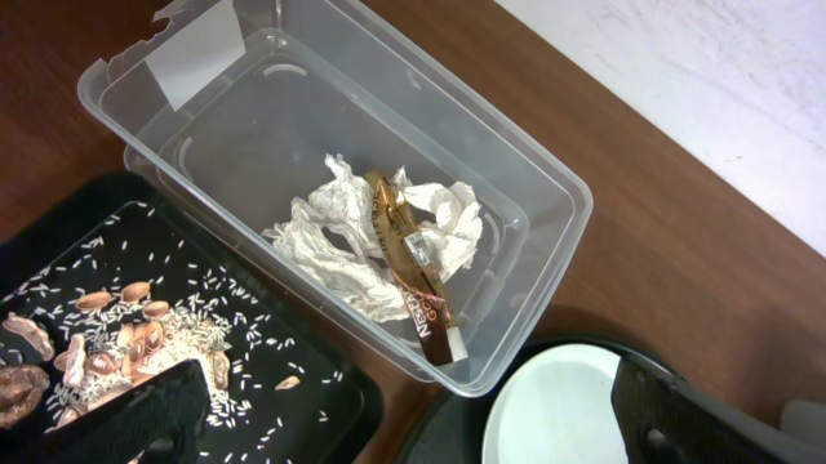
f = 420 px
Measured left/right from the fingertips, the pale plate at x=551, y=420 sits 12 cm to the right.
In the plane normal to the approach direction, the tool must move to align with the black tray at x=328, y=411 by 7 cm to the left and 20 cm down.
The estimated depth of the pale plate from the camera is 37 cm.
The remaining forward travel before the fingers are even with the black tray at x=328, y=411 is 16 cm.
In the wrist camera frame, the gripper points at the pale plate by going down.
